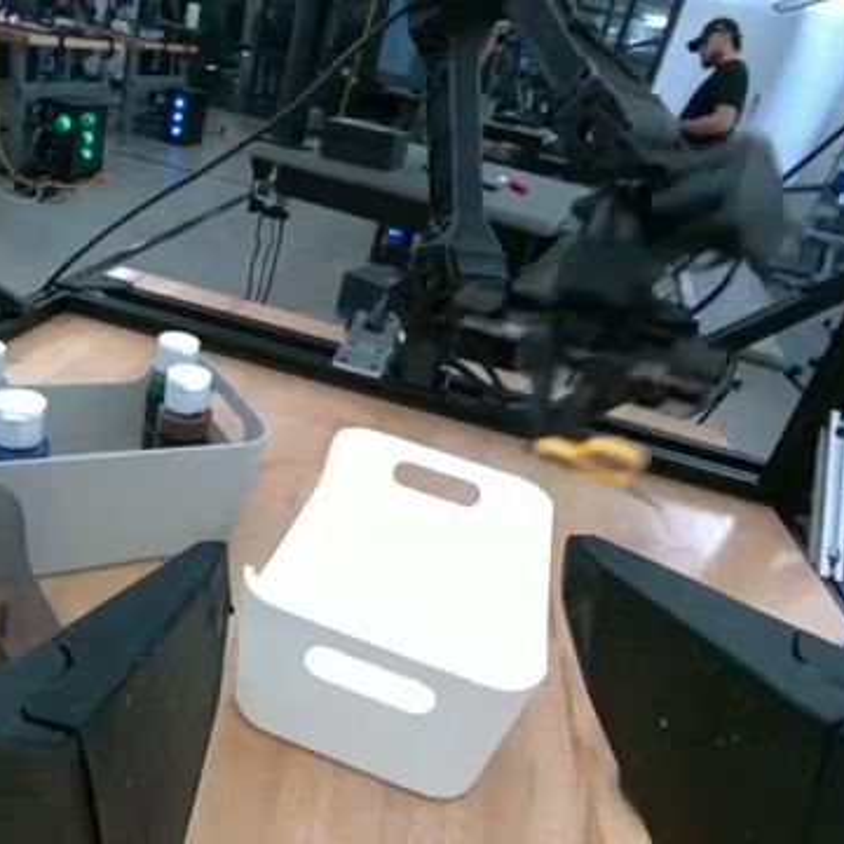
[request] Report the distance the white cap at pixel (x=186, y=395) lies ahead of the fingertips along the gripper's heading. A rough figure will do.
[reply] 34 cm
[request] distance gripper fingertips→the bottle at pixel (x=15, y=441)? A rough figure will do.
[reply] 32 cm
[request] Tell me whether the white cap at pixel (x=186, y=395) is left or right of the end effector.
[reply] Left
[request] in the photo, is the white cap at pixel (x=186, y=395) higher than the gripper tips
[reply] Yes
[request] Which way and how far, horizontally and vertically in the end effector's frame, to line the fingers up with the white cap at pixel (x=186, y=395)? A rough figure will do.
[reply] Left 9 cm and down 8 cm
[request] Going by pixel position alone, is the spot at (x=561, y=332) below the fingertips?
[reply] No
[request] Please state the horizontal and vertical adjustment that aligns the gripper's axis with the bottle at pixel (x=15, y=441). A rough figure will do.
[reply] Left 17 cm and down 8 cm
